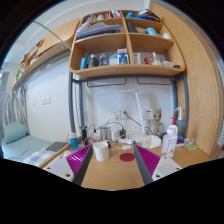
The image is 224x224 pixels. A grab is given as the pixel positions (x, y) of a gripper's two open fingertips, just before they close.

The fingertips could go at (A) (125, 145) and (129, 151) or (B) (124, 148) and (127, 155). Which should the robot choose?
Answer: A

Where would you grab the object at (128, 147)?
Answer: [[121, 148], [132, 148]]

